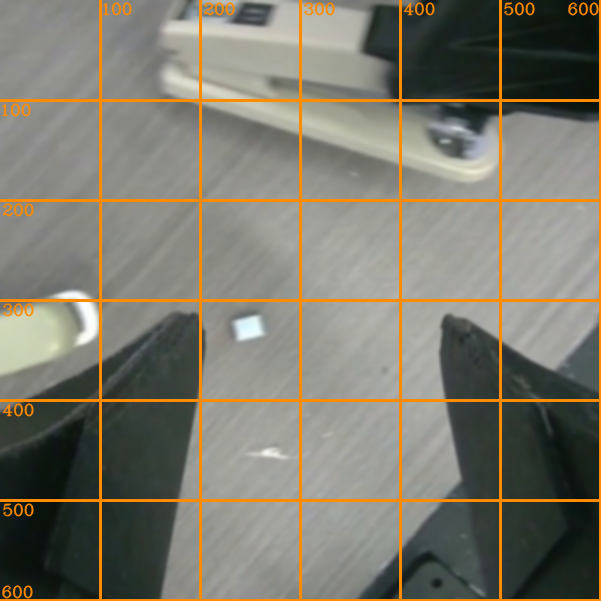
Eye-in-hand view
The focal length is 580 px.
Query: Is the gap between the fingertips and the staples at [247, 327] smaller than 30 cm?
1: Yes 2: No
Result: 1: Yes
